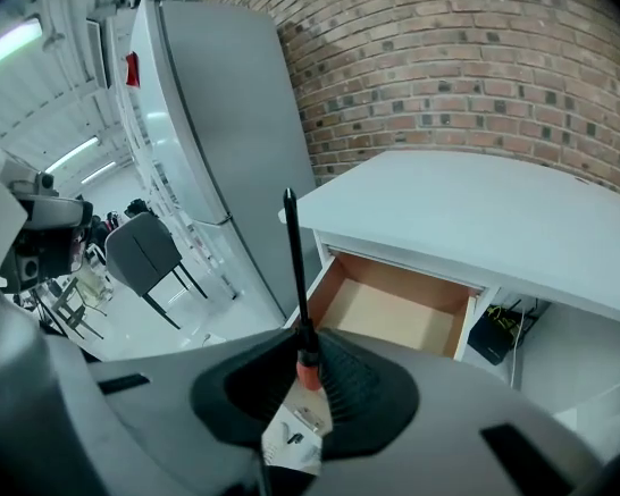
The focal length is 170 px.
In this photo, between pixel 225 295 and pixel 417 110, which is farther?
pixel 225 295

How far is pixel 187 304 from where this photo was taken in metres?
1.304

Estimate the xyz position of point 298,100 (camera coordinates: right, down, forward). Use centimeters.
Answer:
(-5.1, -66.7, 62.8)

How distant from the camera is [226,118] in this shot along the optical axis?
41.1 cm

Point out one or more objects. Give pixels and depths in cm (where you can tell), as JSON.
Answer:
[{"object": "white desk", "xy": [485, 221]}, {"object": "drawer", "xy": [401, 308], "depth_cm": 27.9}, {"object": "brick wall", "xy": [451, 62]}, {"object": "tall grey fridge", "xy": [214, 142], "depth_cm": 40.9}, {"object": "screwdriver", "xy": [295, 279]}]

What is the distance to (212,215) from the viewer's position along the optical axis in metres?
0.473

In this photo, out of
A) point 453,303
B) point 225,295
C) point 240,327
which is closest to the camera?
point 453,303

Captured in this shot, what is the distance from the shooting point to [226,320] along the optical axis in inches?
44.40

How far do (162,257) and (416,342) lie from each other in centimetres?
127.2

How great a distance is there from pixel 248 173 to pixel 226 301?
1103mm

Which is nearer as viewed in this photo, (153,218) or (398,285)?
(398,285)

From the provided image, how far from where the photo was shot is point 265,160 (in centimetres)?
55.8

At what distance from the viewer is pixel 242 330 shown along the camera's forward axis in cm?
105.2

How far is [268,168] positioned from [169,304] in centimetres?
165.2

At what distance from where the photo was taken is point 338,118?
59.1cm

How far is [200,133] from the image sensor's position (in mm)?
372

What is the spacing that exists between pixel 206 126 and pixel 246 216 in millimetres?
308

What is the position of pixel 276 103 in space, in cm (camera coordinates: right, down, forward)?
(-12.3, -54.0, 52.0)
